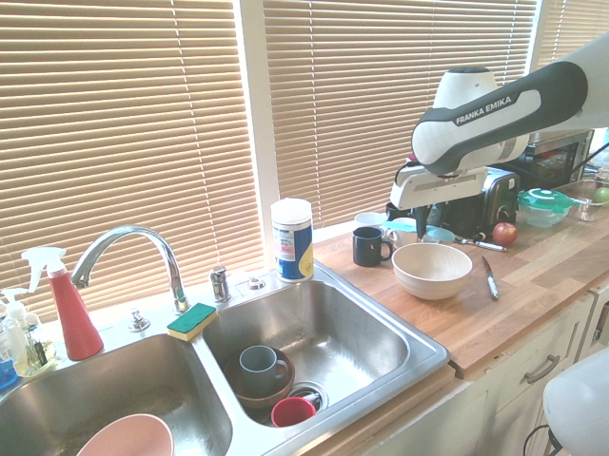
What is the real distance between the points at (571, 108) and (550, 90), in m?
0.029
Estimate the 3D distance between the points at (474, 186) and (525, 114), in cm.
35.3
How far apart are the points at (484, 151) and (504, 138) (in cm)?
9.9
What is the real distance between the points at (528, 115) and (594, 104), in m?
0.059
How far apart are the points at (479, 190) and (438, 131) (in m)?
0.294
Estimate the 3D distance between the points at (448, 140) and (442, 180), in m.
0.200
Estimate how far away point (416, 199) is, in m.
0.745
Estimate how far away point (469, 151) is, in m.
0.521
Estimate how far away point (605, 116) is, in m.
0.396
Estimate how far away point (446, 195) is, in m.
0.763
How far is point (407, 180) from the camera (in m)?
0.712
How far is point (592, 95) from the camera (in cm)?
38.8
